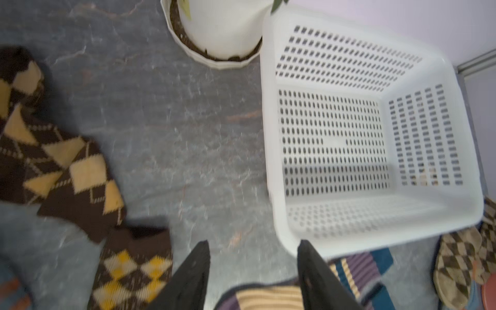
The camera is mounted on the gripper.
* **TCP lateral offset to the basket at pixel 371,159:** 0.236 metres right.
* **the dark-brown argyle sock at pixel 135,267 offset left or right of the gripper:** 0.133 metres left.
* **approach-axis distance from the jaw tips to the basket at pixel 371,159:** 0.236 metres.
